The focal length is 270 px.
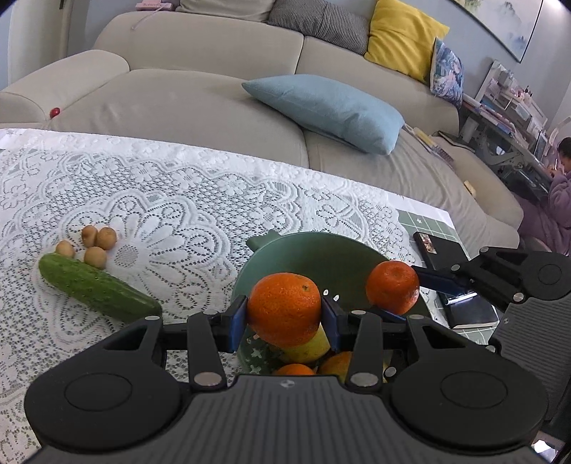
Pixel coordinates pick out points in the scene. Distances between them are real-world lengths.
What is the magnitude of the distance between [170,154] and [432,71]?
4.405 ft

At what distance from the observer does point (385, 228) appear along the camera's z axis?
47.1cm

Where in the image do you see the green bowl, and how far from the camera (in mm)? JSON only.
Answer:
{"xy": [314, 253], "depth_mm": 276}

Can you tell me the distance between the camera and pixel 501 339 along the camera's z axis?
96mm

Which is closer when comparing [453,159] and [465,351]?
[465,351]

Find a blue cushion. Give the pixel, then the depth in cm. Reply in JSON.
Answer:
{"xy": [325, 111], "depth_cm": 63.3}

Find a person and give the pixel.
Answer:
[557,200]

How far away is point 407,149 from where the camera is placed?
2.679 ft

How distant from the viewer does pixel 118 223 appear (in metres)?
0.300

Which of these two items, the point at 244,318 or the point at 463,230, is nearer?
the point at 244,318

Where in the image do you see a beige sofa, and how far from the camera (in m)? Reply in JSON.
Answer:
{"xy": [200, 104], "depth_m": 0.607}

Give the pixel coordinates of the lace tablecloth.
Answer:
[161, 200]

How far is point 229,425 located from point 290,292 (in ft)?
0.297

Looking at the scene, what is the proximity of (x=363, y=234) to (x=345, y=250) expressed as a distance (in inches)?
6.67

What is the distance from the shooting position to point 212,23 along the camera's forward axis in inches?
32.96

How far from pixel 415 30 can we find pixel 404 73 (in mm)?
267

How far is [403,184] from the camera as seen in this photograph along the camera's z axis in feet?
2.158

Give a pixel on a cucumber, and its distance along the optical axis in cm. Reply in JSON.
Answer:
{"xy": [98, 289], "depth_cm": 19.8}

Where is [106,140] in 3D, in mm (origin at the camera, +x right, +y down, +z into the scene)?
(-360, -196, 416)

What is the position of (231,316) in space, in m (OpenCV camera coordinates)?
(-0.024, 0.034, 0.111)

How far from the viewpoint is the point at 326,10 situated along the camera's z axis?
0.885 m

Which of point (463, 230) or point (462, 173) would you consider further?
point (462, 173)

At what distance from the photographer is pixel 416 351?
0.070 metres
